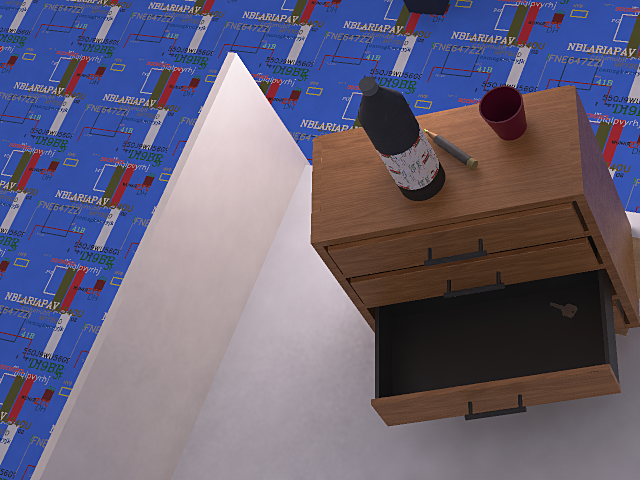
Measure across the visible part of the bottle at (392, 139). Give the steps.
Real size ≈ 8.3 cm
Opposite edges: (377, 149), (418, 125)
Size in pixels = √((418 − 377)² + (149 − 125)²) = 48 px
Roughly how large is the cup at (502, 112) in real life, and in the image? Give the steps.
Real size ≈ 9.8 cm
Opposite edges: (498, 86), (506, 139)
Size in pixels = √((506 − 498)² + (139 − 86)²) = 54 px
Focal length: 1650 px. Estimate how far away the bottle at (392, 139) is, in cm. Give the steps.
Distance = focal length × real size ÷ size in pixels = 1650 × 8.3 ÷ 48 = 285.3 cm
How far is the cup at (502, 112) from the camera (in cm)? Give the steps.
Distance = focal length × real size ÷ size in pixels = 1650 × 9.8 ÷ 54 = 299.4 cm
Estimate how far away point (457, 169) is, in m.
3.011
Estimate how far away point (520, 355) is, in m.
3.190
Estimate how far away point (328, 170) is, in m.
3.117
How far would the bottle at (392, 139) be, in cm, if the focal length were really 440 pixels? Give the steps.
Distance = focal length × real size ÷ size in pixels = 440 × 8.3 ÷ 48 = 76.1 cm
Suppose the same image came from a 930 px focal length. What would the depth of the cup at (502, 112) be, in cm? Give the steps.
Distance = focal length × real size ÷ size in pixels = 930 × 9.8 ÷ 54 = 168.8 cm
